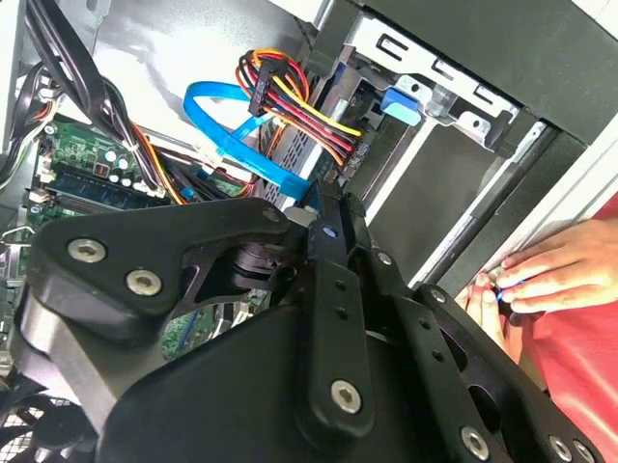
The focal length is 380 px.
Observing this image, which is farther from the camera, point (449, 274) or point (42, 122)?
point (42, 122)

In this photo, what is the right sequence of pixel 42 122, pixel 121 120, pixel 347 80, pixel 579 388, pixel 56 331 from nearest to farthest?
pixel 56 331
pixel 347 80
pixel 121 120
pixel 42 122
pixel 579 388

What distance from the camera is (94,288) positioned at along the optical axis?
0.066 m

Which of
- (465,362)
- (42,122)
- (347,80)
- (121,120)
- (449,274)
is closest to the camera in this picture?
(465,362)

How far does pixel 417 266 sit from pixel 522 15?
12.4cm

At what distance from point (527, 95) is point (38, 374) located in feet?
0.597

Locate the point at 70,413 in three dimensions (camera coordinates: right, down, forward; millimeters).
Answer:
(-204, 159, 325)

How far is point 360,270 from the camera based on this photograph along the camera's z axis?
0.415 feet

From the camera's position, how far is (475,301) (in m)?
0.456

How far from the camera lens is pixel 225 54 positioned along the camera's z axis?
11.26 inches

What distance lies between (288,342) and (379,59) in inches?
4.31

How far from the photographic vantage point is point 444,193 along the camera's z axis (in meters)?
0.223

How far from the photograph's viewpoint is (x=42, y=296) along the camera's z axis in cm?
6.7

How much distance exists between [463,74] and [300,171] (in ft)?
0.266

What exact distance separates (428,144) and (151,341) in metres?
0.238

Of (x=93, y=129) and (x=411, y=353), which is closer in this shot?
(x=411, y=353)

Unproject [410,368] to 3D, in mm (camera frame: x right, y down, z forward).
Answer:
(22, 31, 83)

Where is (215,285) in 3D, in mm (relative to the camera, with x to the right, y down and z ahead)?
(-26, 16, 110)

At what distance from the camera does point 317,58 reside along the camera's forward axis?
13.6 centimetres

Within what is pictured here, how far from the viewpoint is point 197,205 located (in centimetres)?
10.1

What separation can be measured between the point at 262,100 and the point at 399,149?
0.068 metres

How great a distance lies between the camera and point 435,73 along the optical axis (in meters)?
0.146
